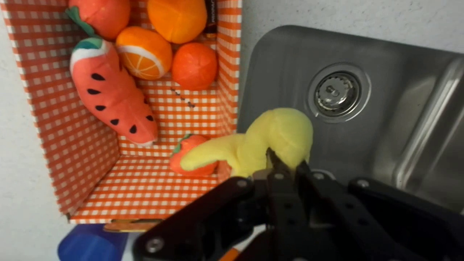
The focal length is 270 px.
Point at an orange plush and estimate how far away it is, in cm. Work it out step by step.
Pixel: (178, 16)
Endpoints: (151, 21), (206, 21)
Size in pixels = 206 - 151 = 55 px
Real size ≈ 5.2 cm
Depth = focal length * real size / size in pixels = 270 * 5.2 / 55 = 25.5 cm
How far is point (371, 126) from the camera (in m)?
0.349
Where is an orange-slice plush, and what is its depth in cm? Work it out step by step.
Pixel: (144, 48)
Endpoints: (116, 45), (171, 62)
Size in pixels = sqrt((171 - 116)^2 + (62 - 45)^2) = 58 px
Real size ≈ 5.4 cm
Depth = focal length * real size / size in pixels = 270 * 5.4 / 58 = 25.1 cm
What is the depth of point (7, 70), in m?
0.314
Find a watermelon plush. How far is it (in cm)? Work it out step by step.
Pixel: (113, 99)
Endpoints: (79, 42), (141, 145)
Size in pixels = sqrt((141 - 79)^2 + (145 - 42)^2) = 120 px
Real size ≈ 12.5 cm
Depth = focal length * real size / size in pixels = 270 * 12.5 / 120 = 28.1 cm
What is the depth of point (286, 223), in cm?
8.8
